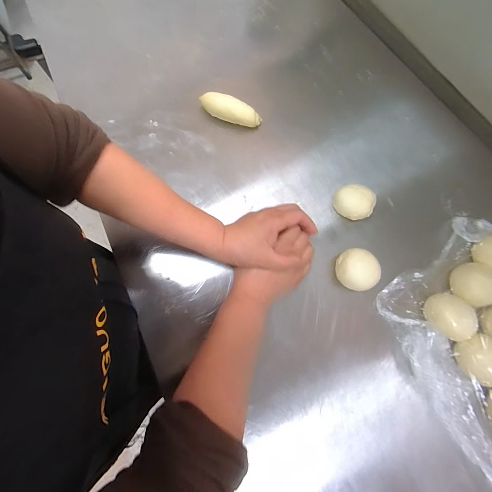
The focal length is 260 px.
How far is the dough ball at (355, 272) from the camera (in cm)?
37.1
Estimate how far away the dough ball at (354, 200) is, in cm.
40.2
